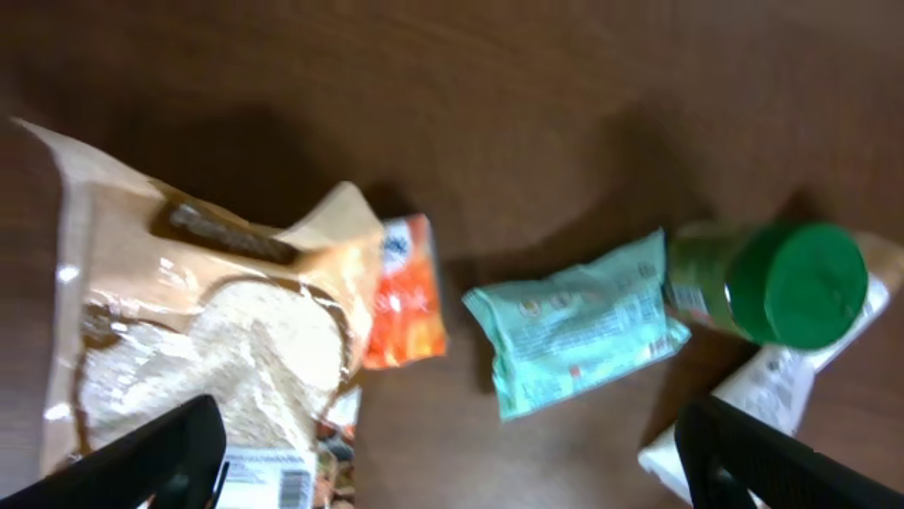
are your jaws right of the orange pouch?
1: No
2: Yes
2
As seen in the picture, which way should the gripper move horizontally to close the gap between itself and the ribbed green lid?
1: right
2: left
1
